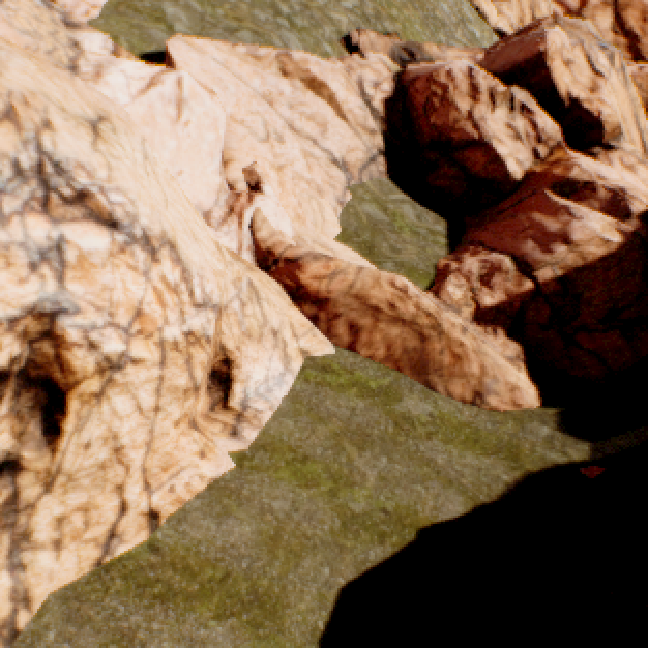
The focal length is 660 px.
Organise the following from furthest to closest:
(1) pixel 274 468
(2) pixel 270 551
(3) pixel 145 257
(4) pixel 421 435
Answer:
(4) pixel 421 435
(1) pixel 274 468
(2) pixel 270 551
(3) pixel 145 257

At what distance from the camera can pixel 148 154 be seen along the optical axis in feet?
38.6

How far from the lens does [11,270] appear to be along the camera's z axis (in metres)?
8.07

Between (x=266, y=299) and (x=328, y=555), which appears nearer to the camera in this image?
(x=328, y=555)

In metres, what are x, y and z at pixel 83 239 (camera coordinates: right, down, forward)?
(-3.15, -1.10, 8.91)

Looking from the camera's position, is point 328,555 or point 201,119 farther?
point 201,119

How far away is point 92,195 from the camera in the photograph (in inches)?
359

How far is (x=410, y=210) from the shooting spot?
2366 cm

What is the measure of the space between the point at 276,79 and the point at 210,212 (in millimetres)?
8737

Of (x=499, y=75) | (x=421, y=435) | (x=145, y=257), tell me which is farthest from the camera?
(x=499, y=75)

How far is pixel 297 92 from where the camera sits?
23517 mm

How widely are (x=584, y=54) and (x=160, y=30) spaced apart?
1698cm

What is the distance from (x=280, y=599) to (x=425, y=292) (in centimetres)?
966

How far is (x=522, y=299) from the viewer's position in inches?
743

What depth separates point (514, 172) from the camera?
23.5 metres

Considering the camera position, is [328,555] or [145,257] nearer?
[145,257]

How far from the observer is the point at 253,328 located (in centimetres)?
1384

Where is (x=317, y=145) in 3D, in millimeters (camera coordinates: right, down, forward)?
(-182, -6049, 22873)

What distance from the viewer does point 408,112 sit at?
25.4 m

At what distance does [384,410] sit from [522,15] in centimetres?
4940

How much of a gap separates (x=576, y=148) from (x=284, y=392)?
61.5ft

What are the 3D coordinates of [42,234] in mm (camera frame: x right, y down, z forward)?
(-3469, -1086, 8403)

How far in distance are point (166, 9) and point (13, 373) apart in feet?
65.4
